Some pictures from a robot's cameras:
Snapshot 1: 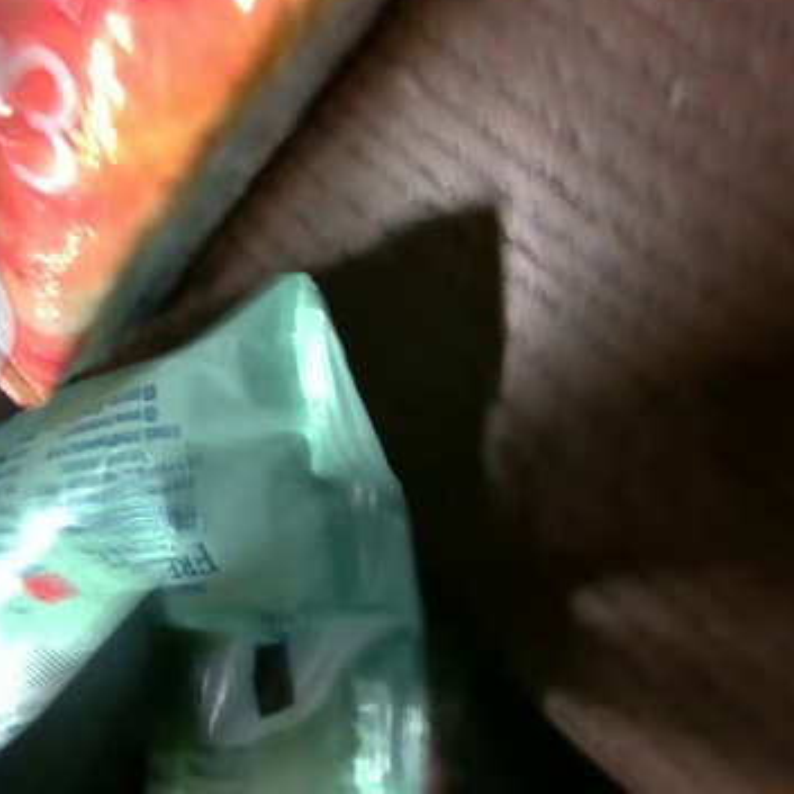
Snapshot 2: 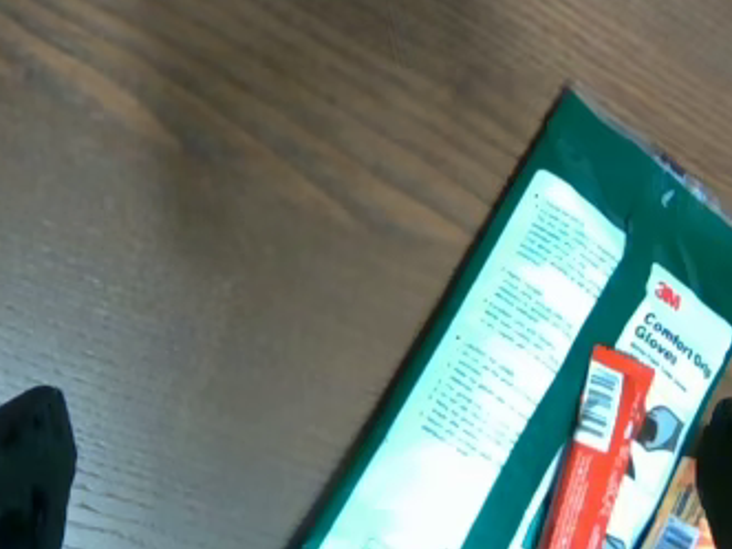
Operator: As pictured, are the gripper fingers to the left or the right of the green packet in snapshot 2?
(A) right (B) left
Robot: (B)
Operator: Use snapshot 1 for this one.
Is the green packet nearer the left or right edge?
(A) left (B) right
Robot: (A)
